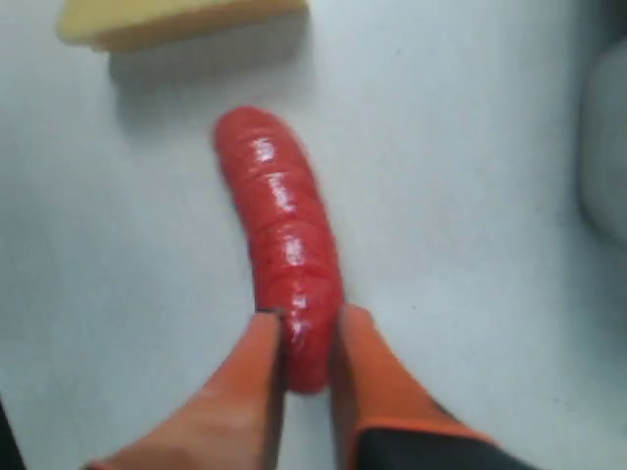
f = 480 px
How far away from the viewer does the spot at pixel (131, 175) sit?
approx. 17.8 cm

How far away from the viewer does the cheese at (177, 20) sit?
approx. 14.0 cm

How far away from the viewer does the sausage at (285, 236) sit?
approx. 14.3 cm

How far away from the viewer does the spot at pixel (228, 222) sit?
approx. 17.8 cm

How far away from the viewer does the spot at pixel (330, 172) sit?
approx. 17.3 cm

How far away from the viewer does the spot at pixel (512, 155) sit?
approx. 16.7 cm

